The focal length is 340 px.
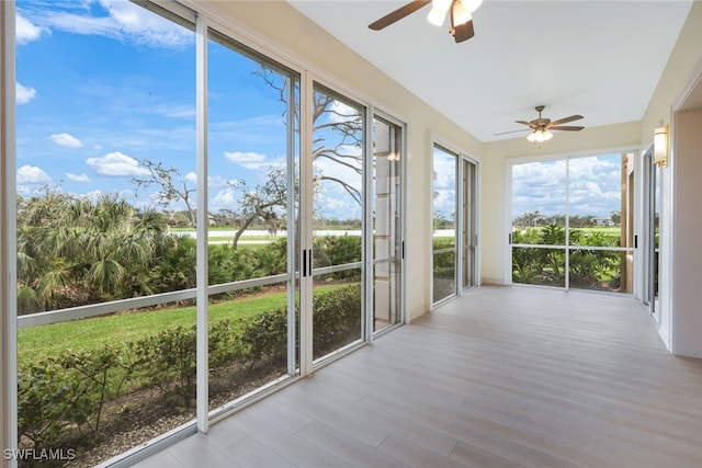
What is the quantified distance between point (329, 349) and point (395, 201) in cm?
196

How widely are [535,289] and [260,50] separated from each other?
6.20m

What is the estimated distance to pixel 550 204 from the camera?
6.48m

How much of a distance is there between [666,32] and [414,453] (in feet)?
13.5

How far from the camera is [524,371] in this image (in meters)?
2.88

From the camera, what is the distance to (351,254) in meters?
3.51

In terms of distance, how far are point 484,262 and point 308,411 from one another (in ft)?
19.0

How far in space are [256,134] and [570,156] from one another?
6.05m

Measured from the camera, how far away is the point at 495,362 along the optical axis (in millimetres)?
3064

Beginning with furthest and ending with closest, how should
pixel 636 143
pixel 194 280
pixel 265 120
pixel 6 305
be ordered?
1. pixel 636 143
2. pixel 265 120
3. pixel 194 280
4. pixel 6 305

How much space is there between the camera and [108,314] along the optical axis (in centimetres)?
183

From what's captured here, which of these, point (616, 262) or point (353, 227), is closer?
point (353, 227)

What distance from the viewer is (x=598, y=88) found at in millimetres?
4270

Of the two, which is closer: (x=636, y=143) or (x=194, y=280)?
(x=194, y=280)

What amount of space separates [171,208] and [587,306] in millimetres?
5742

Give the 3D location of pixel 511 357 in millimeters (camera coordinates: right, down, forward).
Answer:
(1514, 1168, 3162)

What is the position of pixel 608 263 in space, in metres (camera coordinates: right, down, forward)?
(4.60, 0.53, 6.01)

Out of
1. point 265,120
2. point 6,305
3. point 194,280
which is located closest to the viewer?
point 6,305

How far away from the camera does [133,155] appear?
6.39 ft

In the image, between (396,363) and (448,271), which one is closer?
(396,363)

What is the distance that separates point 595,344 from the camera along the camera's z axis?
3.48 meters

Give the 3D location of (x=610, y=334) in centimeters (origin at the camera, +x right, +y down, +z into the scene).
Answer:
(293, 114, 379)

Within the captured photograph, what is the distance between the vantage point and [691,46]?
2.79 meters
